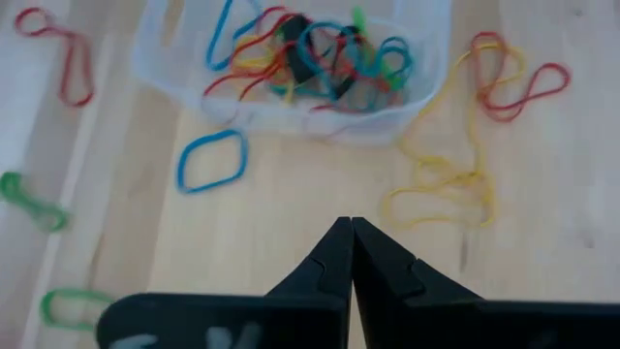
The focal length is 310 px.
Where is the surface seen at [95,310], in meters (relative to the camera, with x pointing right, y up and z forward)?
(-0.167, -0.102, 0.238)

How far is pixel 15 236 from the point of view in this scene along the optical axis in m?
0.260

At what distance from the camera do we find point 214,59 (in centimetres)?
28.6

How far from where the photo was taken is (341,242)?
0.083 metres

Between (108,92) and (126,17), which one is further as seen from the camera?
(126,17)

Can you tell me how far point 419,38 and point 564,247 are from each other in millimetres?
201

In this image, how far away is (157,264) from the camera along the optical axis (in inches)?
9.59

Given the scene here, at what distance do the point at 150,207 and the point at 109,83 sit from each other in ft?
0.429

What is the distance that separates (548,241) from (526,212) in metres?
0.024

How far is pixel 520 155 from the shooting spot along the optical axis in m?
0.242

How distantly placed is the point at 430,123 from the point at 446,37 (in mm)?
83

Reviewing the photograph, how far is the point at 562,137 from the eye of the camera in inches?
9.56

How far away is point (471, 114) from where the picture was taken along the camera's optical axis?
254mm

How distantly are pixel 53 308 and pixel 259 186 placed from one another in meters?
0.185

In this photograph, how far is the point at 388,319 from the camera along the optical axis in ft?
0.216

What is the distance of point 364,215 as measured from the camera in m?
0.240

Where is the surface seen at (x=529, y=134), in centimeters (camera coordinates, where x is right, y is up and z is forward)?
(17.1, 3.5, 24.6)

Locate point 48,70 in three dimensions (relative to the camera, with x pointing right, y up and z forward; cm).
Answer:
(-25.5, 10.4, 30.0)

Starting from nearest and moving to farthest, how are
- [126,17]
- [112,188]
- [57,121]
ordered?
1. [112,188]
2. [57,121]
3. [126,17]

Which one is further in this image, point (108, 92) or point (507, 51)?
point (108, 92)

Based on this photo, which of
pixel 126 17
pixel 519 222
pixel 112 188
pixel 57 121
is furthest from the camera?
pixel 126 17

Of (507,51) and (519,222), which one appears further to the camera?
(507,51)

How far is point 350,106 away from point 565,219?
0.181 meters
